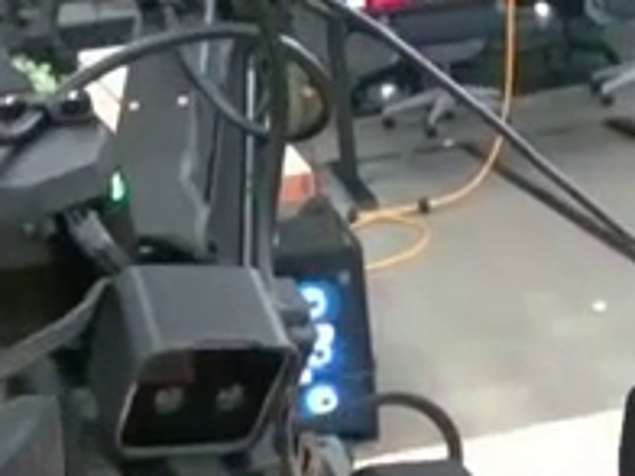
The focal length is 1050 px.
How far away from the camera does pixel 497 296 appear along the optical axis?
3159 millimetres

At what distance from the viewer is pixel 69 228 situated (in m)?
0.31

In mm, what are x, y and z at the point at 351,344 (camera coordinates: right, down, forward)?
(69, 228, 2254)

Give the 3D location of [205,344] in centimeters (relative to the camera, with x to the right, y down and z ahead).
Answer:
(-2.9, 2.7, 26.5)

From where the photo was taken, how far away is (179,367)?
0.873ft

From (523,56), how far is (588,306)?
2128 millimetres

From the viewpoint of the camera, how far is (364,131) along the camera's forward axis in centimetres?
516.8

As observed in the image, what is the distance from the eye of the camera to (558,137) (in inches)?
187.18

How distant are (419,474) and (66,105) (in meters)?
0.16

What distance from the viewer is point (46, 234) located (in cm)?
30.7

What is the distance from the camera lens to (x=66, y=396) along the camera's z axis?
0.986ft

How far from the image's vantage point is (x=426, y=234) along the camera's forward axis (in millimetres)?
3756

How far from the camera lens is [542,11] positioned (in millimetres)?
4622

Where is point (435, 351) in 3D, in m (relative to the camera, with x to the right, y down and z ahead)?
(0.312, 0.304, 2.844)
